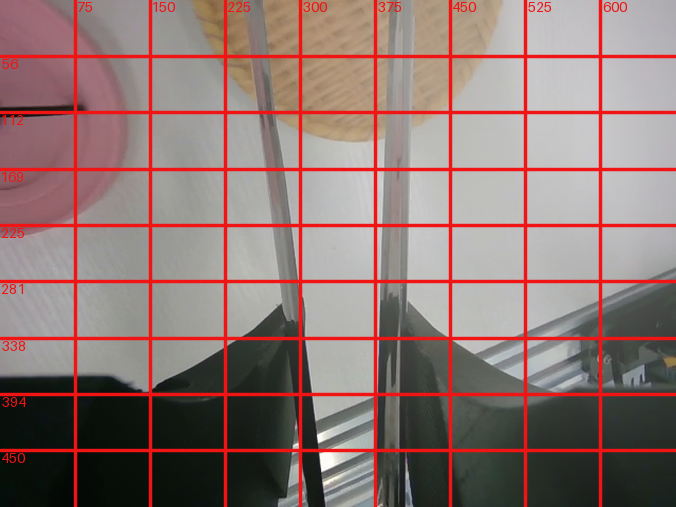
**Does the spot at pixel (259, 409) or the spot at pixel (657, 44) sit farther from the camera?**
That's the spot at pixel (657, 44).

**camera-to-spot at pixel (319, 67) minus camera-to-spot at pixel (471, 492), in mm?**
The spot at pixel (319, 67) is farther by 173 mm.

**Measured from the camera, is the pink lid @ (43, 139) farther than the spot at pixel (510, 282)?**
no

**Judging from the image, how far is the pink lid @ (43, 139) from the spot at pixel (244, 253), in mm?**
approx 121 mm

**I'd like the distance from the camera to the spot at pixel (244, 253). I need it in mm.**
Roughly 266 mm from the viewpoint.

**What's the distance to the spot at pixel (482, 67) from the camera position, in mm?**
Looks like 273 mm.

